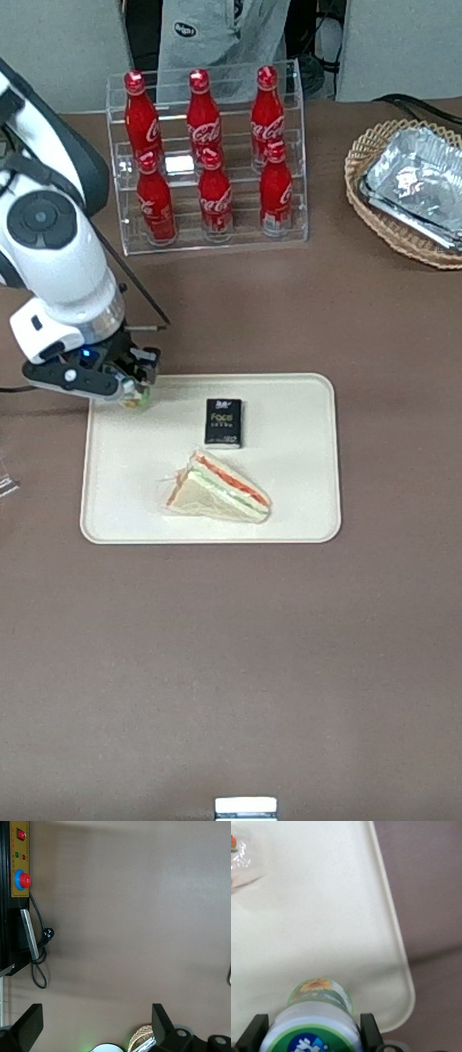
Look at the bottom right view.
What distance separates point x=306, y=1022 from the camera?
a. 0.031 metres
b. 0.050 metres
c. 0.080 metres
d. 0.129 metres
d
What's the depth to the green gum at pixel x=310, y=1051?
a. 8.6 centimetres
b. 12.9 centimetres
b
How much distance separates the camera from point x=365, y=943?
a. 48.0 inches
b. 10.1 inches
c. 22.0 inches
b
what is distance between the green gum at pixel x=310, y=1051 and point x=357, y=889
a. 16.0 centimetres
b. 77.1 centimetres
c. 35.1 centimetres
a
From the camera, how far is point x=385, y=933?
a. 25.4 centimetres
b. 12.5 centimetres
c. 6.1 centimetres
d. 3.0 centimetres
a
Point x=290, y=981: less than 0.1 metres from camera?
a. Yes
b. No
b
